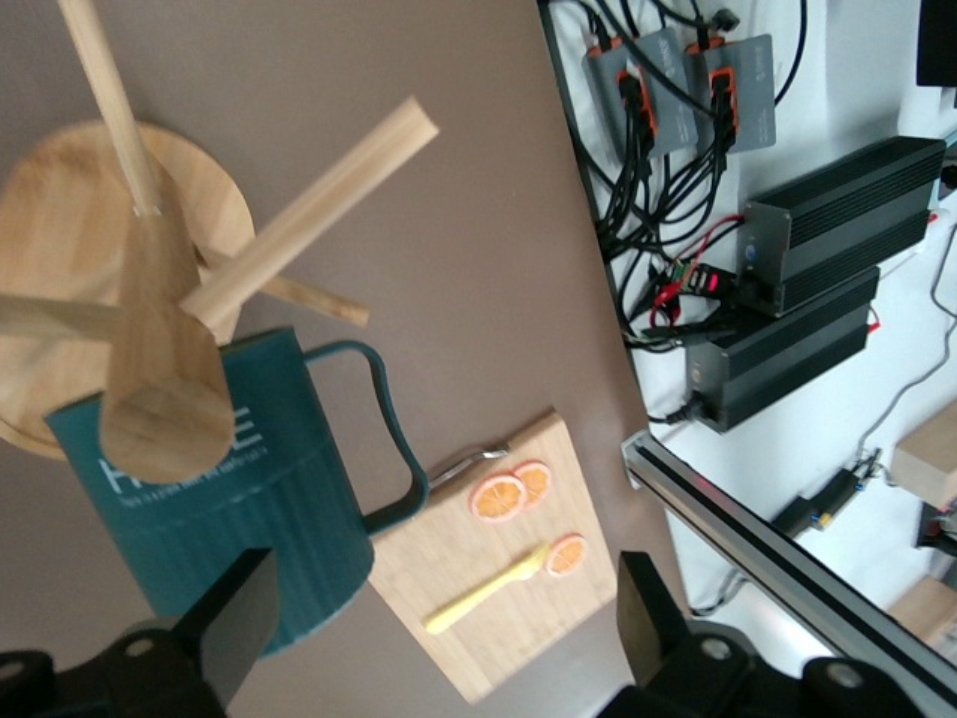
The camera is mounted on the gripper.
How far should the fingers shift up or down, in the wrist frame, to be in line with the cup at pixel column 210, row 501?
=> 20 mm up relative to the gripper axis.
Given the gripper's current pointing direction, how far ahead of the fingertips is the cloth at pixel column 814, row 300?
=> I can't tell, because I don't see any cloth.
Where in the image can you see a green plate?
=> I can't answer that: there isn't a green plate in the photo.
